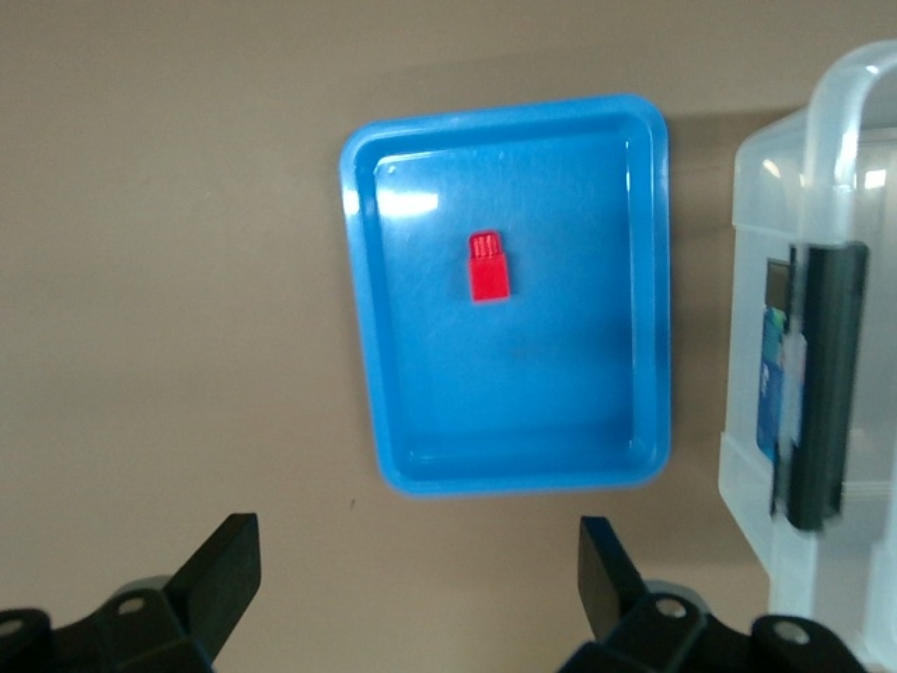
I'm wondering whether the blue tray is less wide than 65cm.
Yes.

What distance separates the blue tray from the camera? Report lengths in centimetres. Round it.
51

